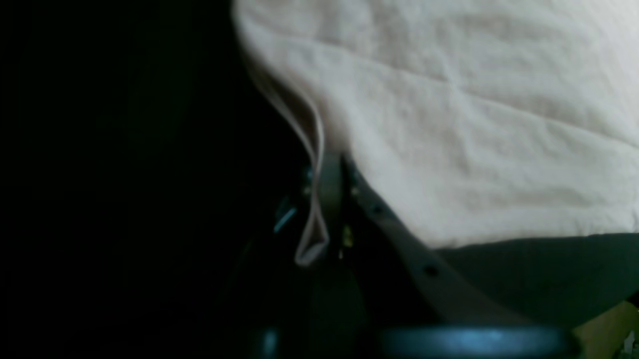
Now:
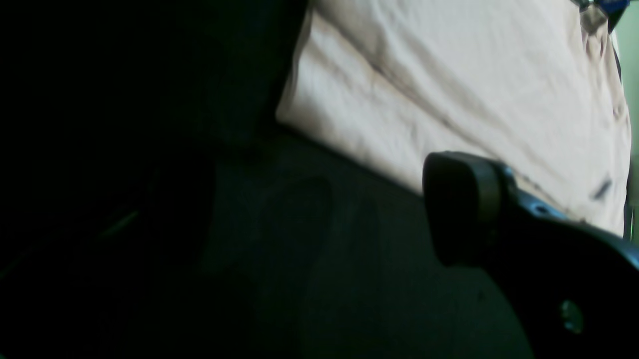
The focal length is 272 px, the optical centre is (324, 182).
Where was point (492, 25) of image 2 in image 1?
out of view
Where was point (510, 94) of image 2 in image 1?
out of view
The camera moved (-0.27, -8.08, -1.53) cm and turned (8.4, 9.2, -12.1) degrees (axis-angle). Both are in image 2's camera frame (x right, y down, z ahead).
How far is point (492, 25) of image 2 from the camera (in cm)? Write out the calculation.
In image 1: out of view, so can't triangulate
Depth by eye ≈ 24.4 cm
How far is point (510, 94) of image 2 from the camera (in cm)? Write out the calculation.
In image 1: out of view, so can't triangulate
Depth by eye ≈ 25.4 cm
